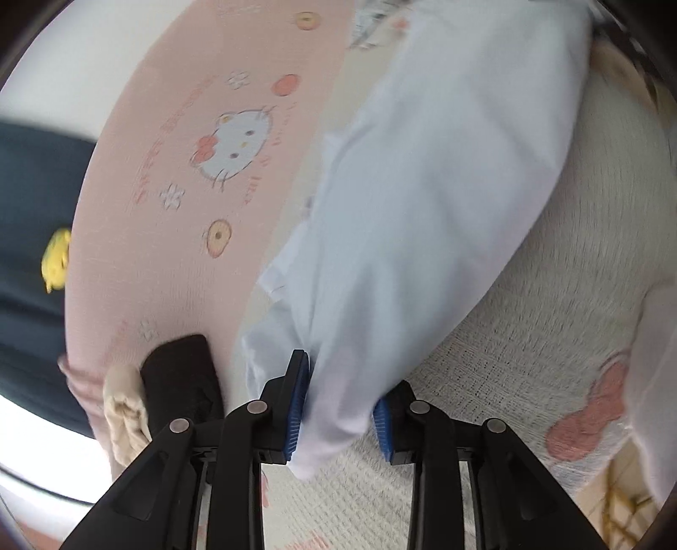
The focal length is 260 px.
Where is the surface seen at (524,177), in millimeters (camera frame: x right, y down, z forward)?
(76, -44, 77)

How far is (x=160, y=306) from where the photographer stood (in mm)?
482

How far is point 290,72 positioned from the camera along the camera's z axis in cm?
39.0

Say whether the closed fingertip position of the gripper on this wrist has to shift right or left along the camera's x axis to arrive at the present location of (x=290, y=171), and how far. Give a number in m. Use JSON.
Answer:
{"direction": "left", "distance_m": 0.063}

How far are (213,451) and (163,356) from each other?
1.506 ft

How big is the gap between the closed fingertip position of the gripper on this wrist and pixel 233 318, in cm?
30.8

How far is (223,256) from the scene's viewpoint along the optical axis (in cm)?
44.8

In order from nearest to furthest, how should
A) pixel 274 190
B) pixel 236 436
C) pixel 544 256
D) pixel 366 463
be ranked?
pixel 236 436
pixel 544 256
pixel 366 463
pixel 274 190

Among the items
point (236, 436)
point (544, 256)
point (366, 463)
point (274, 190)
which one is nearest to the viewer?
point (236, 436)

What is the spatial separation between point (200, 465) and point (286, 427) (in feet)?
0.10

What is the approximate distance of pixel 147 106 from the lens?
31.8 centimetres

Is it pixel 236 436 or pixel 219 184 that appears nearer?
pixel 236 436

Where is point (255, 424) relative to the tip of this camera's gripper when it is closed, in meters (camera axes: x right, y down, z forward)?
(-0.024, 0.006, -0.062)

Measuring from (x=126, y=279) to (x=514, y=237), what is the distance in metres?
0.64

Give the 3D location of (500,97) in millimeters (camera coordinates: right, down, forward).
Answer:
(82, -94, 83)

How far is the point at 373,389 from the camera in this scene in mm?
97

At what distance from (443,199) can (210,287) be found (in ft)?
1.54

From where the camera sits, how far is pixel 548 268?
91 mm

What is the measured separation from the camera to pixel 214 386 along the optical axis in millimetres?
389

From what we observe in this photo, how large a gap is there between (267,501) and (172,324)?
0.44 m

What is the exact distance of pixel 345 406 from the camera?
0.10 meters

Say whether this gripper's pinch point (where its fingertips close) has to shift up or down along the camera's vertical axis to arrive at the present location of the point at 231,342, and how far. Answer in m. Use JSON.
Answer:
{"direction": "down", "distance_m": 0.051}

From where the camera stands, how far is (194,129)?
37.8 cm

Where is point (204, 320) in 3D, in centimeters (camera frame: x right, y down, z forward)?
(-27.3, 6.8, 49.7)

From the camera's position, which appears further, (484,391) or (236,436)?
(484,391)

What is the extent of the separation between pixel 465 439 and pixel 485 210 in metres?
0.09

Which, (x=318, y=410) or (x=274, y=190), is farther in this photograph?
(x=274, y=190)
